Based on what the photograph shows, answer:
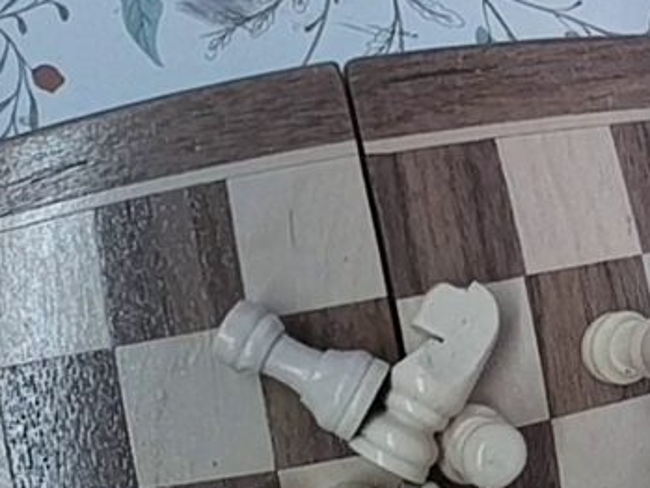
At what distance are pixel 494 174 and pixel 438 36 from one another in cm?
5.5

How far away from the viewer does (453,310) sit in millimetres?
121

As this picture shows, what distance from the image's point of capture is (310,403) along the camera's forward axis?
0.116 meters

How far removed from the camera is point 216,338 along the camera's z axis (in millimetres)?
125

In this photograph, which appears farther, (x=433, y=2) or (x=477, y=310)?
(x=433, y=2)

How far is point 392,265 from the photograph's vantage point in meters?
0.130

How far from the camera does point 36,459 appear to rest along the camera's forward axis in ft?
0.399

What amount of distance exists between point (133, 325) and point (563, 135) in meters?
0.103

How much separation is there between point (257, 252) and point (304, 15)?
0.076m

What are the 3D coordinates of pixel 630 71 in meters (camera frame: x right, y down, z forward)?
(0.074, -0.043, 0.140)

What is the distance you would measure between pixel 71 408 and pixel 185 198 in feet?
0.168

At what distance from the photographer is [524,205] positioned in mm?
133

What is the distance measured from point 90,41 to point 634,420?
0.560 feet

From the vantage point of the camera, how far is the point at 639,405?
12.5cm

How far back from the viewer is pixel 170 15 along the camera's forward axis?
16.9cm

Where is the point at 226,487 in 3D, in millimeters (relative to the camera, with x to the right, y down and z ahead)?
(-20, 49, 121)

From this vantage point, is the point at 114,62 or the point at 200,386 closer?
the point at 200,386

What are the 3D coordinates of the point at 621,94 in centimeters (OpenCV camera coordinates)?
(7.1, -3.7, 13.8)

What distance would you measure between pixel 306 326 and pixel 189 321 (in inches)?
0.95

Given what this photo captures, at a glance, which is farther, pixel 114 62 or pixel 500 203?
pixel 114 62

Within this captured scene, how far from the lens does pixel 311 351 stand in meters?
0.118
